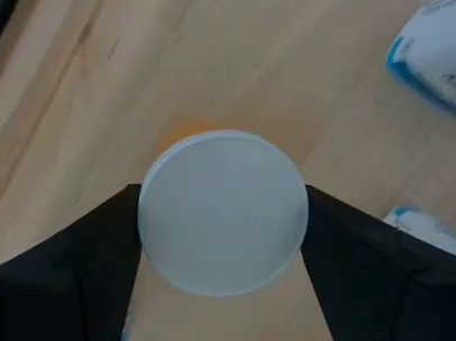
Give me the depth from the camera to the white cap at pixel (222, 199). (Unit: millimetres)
It's roughly 92mm from the lens.
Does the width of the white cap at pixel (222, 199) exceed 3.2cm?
Yes
